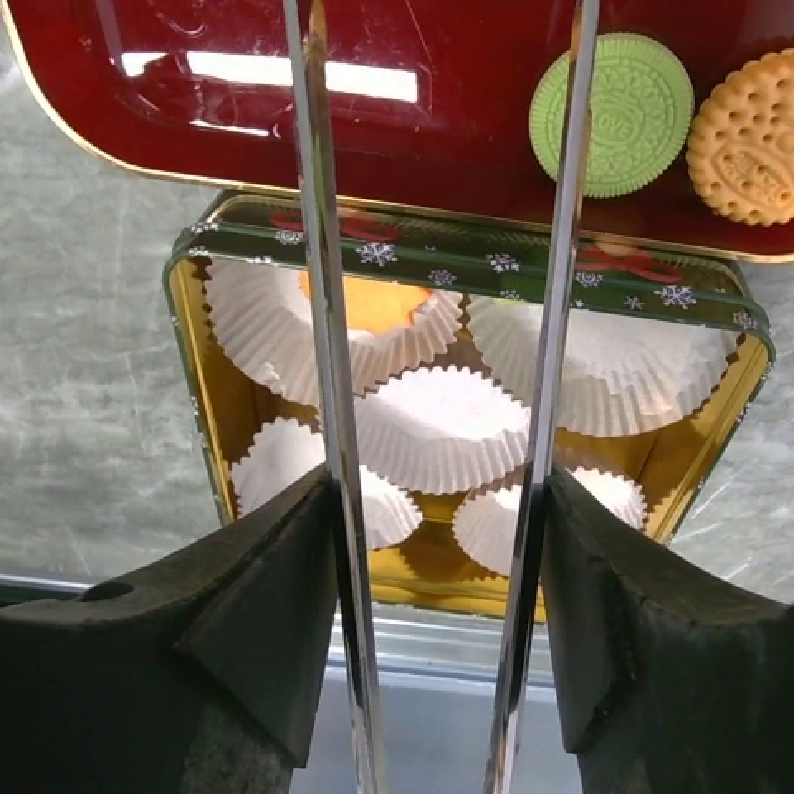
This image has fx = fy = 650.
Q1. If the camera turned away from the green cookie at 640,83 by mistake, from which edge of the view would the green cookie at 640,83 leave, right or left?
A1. right

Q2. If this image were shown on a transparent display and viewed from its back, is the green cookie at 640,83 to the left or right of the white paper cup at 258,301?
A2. left

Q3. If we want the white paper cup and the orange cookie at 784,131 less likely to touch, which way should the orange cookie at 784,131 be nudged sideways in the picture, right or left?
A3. right

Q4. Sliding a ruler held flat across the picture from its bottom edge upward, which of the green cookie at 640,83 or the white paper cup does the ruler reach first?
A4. the white paper cup

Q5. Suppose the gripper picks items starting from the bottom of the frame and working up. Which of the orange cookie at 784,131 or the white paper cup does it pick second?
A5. the orange cookie

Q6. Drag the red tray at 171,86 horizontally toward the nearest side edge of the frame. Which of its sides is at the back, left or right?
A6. right

